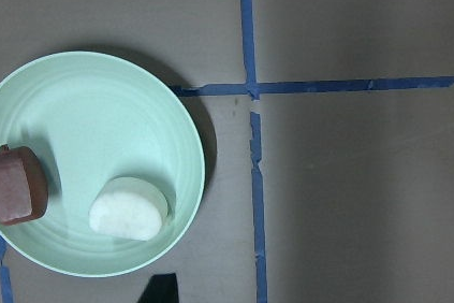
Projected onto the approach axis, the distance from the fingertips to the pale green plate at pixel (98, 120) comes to 11 inches.
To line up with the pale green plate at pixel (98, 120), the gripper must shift left.
